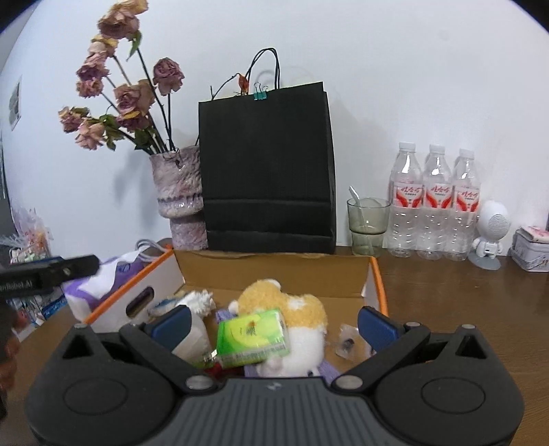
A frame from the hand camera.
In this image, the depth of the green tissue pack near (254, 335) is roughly 8.9 in.
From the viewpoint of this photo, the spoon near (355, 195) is 20.0 in away.
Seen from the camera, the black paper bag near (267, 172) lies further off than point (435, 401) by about 15.5 in.
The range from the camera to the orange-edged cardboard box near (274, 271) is 15.1 in.
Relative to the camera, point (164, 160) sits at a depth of 18.8 in.
